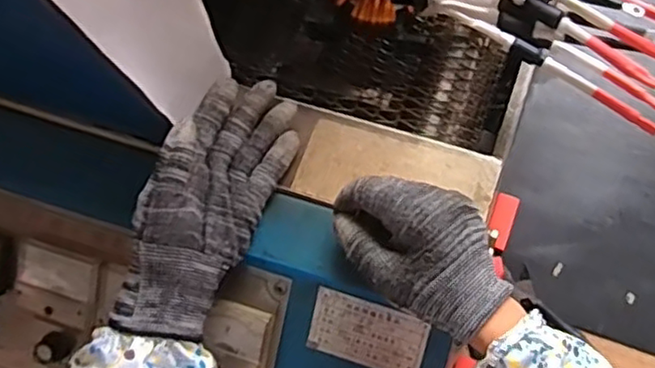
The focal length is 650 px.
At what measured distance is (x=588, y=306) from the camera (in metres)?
0.630

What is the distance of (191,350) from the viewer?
0.440 m

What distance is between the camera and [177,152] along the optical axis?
17.33 inches

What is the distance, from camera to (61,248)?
0.520 m

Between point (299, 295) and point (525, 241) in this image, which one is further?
point (525, 241)

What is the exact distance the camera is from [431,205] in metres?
0.396

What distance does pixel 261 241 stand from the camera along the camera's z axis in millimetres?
476

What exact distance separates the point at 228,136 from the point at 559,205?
38.0 centimetres

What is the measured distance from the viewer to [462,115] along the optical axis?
0.527 meters

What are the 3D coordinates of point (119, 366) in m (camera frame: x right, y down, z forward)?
(-0.121, 0.110, 0.415)

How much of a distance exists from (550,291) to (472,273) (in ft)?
0.938

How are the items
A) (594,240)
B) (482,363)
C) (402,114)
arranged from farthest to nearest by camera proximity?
(594,240), (402,114), (482,363)

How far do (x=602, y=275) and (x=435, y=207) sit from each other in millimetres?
337

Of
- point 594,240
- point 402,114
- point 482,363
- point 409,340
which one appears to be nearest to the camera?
point 482,363

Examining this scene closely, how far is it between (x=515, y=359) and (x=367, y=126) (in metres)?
0.203

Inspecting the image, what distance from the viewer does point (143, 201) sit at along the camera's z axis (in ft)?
1.419

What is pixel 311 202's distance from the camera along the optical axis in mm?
480

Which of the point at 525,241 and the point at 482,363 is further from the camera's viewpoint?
the point at 525,241

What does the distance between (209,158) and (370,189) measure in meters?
0.130

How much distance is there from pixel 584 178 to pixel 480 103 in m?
0.219

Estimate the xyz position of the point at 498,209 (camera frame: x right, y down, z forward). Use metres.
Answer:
(0.185, 0.028, 0.670)

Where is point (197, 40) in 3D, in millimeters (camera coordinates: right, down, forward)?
(-84, -97, 451)

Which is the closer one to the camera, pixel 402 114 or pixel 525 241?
pixel 402 114
